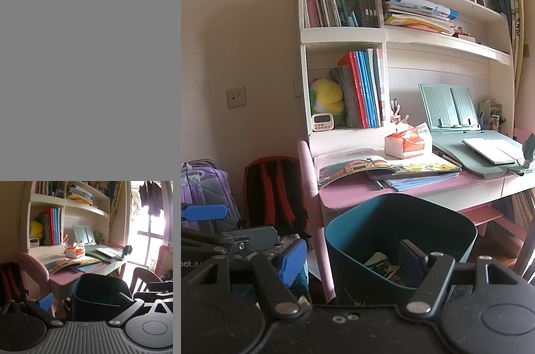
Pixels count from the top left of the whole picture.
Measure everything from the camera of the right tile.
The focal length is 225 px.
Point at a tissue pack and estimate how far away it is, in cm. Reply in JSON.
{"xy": [408, 142], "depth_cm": 62.8}
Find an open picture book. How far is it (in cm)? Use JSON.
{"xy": [388, 167], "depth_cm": 52.2}
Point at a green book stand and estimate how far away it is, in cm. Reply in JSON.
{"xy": [451, 110], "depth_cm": 90.6}
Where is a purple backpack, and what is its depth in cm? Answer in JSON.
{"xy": [199, 183], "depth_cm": 69.9}
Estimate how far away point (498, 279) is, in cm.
7.1
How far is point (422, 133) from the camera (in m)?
0.660
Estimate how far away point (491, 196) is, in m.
0.604
